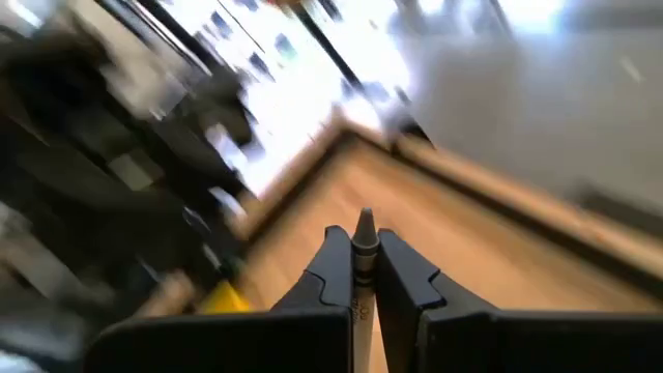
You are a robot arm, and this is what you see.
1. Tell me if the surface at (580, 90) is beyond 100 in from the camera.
no
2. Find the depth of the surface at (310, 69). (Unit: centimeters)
302.2 cm
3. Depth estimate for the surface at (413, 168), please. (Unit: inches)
20.0 in
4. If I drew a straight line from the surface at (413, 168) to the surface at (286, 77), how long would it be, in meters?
2.778 m
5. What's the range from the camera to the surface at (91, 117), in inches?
6.9 in
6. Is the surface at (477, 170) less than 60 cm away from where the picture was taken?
yes
